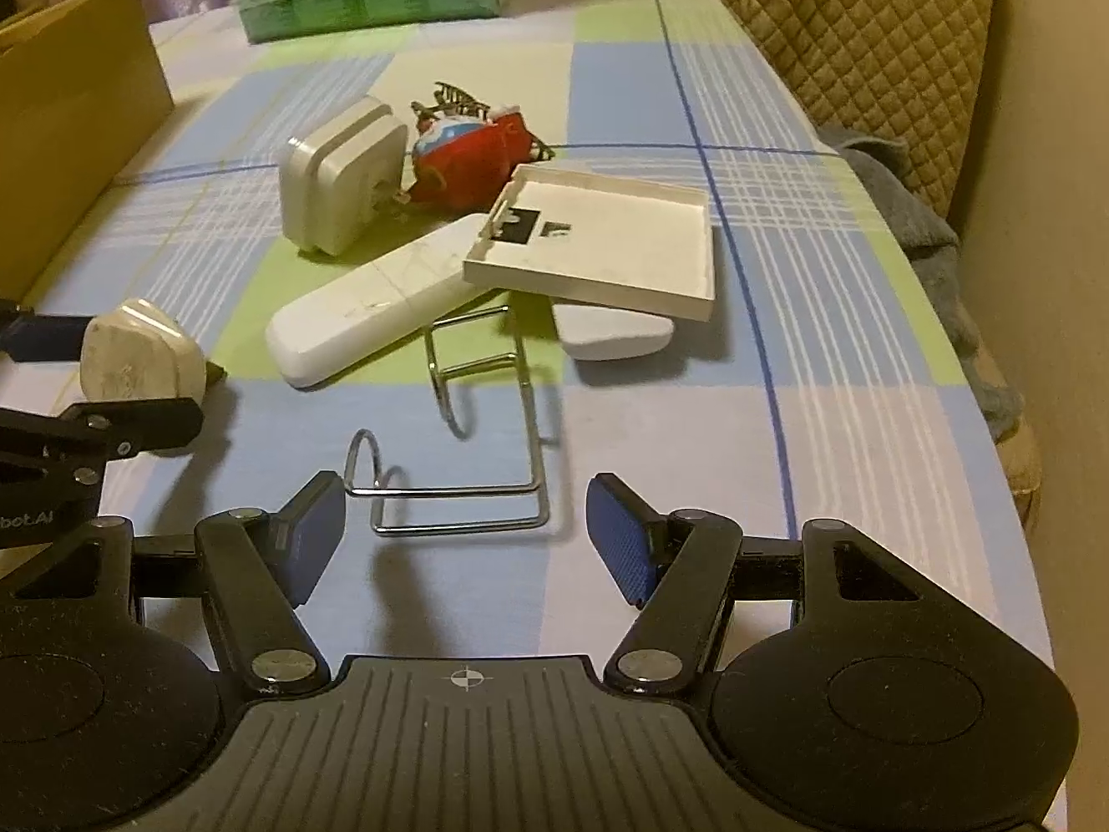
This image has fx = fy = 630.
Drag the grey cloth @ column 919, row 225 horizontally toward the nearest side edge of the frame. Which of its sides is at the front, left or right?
right

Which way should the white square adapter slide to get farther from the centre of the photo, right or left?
left

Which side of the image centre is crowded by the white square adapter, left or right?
left

